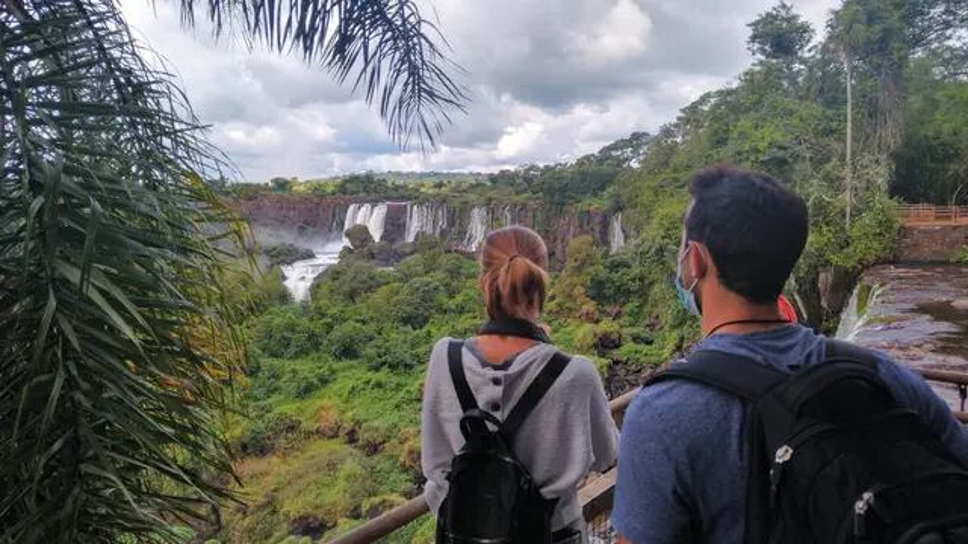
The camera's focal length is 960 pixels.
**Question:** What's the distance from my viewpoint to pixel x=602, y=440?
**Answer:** 1.72 m

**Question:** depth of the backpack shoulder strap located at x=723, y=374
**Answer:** 1.39 m

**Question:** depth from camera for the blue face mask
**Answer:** 1.49 m

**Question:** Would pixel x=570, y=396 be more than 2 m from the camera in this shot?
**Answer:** no

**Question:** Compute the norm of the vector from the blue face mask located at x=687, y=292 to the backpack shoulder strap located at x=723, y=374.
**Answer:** 0.16 m

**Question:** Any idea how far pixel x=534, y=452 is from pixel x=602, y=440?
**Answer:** 0.14 m

